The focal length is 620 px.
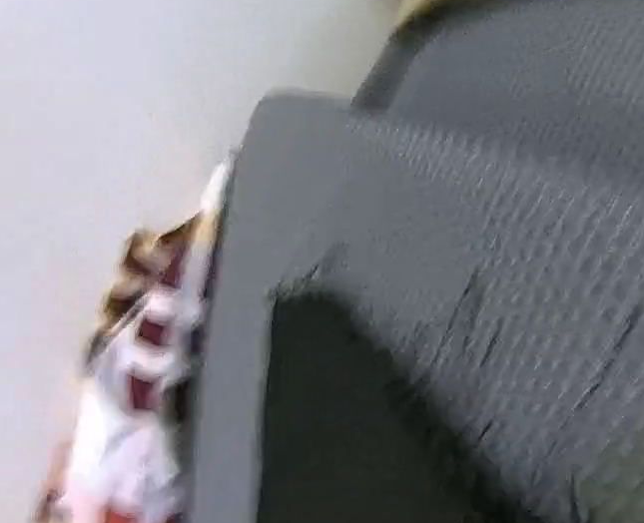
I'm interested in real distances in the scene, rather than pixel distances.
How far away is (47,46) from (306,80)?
0.310 metres

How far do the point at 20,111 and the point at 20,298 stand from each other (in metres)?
0.216

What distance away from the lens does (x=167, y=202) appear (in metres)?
0.702

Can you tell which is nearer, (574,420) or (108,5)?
(574,420)

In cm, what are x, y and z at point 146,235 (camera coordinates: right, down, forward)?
(-20.4, -3.6, 69.0)

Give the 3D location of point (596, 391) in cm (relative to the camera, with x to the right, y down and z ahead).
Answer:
(5.2, 2.5, 10.7)

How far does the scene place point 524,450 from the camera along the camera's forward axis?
0.124 metres

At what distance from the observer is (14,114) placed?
638 mm

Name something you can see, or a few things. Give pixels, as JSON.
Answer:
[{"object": "jeans", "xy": [350, 475]}]

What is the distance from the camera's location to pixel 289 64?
0.690 metres

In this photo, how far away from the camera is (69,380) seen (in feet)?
2.387

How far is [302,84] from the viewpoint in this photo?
69.8 centimetres

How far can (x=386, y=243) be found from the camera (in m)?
0.211

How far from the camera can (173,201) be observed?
2.309 ft

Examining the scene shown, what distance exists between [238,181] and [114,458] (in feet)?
1.033

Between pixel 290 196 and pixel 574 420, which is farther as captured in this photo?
pixel 290 196

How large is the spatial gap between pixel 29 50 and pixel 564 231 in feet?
2.227

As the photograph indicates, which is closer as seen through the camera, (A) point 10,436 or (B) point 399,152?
(B) point 399,152
